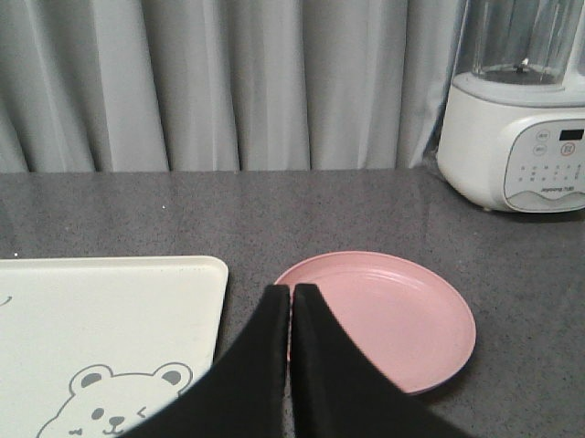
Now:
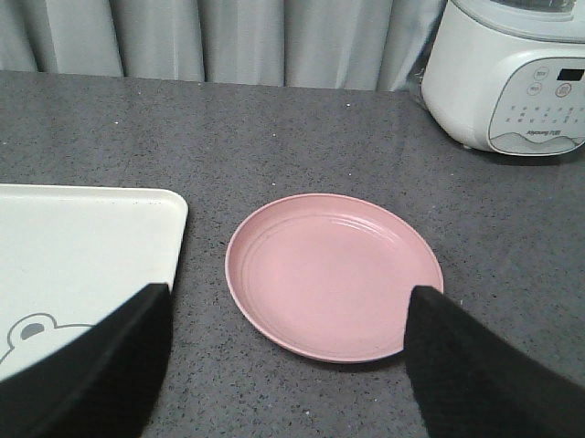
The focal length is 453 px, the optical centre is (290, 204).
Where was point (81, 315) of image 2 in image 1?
[135, 365]
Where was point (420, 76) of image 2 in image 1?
[435, 153]
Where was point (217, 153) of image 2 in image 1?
[252, 226]
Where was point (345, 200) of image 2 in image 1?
[373, 256]
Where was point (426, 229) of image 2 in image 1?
[454, 281]
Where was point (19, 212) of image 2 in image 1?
[80, 281]
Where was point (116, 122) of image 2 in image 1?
[163, 207]
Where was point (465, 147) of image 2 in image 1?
[485, 209]
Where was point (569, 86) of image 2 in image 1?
[572, 145]
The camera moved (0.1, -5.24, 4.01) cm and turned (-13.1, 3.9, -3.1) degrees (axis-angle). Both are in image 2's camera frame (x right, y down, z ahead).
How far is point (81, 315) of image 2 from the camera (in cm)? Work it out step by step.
Same point in image 1: (135, 365)
Lens distortion: small
Without the rotation = (135, 365) rotated by (13.1, -3.9, 3.1) degrees = (103, 249)
Parallax in y = 249 − 315 = -66 px
Pixels from centre = 249 − 204 = 45 px
Depth = (focal length × move down − pixels from centre × move ahead) ÷ parallax = (453 × (-5.24) − 45 × 4.01) ÷ (-66) = (-2373.72 − 180.45) ÷ (-66) = -2554.17 ÷ (-66) = 38.7 cm
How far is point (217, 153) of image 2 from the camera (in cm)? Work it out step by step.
Same point in image 1: (252, 226)
Lens distortion: small
Without the rotation = (252, 226) rotated by (13.1, -3.9, 3.1) degrees = (221, 118)
Parallax in y = 118 − 153 = -35 px
Pixels from centre = 118 − 204 = -86 px
Depth = (focal length × move down − pixels from centre × move ahead) ÷ parallax = (453 × (-5.24) − (-86) × 4.01) ÷ (-35) = (-2373.72 − (-344.86)) ÷ (-35) = -2028.86 ÷ (-35) = 58.0 cm
